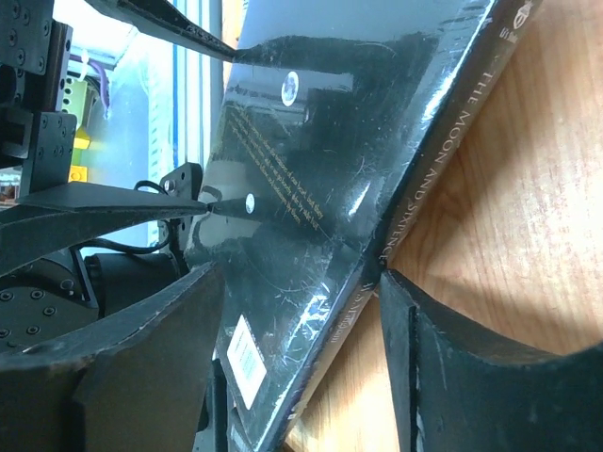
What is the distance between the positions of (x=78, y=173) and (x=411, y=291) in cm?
65.4

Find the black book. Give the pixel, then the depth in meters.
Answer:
[316,141], 0.157 meters

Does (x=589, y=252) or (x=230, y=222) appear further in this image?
(x=230, y=222)

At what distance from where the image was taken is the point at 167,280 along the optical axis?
0.29m

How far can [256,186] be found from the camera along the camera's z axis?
19.8 centimetres

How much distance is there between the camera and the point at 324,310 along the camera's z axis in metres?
0.14

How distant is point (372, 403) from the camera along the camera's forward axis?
6.77 inches

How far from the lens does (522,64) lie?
12.8 cm

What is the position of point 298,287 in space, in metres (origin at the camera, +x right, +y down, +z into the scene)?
(-0.001, 0.024, 0.158)

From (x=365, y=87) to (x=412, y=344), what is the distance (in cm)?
8.4

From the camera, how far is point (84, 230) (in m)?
0.19

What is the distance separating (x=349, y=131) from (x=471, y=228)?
5.5 cm

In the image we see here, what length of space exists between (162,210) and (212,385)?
5.29 inches

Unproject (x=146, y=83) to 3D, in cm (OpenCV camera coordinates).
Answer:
(-16.3, -15.0, 42.9)

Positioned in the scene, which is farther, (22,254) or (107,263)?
(107,263)

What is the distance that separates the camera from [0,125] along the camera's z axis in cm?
18.2

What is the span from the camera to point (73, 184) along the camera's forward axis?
22.9 cm

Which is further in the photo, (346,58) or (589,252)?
(346,58)
